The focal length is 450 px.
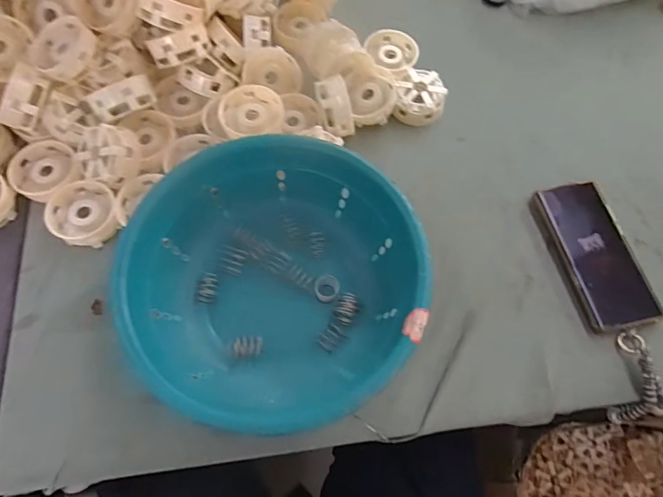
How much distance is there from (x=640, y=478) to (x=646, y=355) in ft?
1.672

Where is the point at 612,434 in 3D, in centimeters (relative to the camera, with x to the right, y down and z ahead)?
(52.7, 35.0, 83.7)

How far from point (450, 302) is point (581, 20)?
1.627 feet

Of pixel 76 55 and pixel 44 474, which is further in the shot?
pixel 76 55

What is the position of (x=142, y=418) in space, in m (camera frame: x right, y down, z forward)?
(-0.176, 0.159, 0.417)

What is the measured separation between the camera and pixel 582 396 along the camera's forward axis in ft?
1.449

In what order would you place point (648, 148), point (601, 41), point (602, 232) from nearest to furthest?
point (602, 232) < point (648, 148) < point (601, 41)

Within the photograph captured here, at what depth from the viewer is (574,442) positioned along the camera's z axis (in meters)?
0.846

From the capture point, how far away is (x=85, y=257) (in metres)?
0.460

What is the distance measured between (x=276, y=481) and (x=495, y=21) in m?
0.715

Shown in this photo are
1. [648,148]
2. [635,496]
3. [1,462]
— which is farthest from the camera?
[635,496]

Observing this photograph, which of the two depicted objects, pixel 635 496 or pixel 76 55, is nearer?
pixel 76 55

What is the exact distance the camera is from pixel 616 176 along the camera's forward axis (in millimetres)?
535

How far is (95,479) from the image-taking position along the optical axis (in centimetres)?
39.9

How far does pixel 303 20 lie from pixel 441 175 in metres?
0.279

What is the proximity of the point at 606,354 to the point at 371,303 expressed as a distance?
24.6 cm

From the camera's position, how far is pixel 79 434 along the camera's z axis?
40.5 centimetres

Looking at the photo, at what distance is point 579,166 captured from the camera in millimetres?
539

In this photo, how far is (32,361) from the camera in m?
0.422

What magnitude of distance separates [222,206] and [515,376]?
13.48 inches

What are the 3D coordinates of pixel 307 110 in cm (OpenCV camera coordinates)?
(-3.0, -16.9, 54.6)

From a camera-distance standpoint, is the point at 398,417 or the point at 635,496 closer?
the point at 398,417

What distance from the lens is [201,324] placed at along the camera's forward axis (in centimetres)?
43.5
